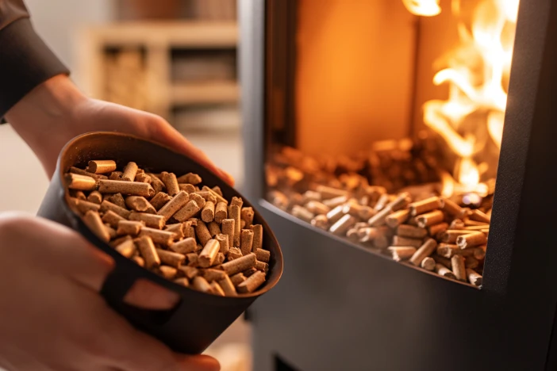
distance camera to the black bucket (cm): 48
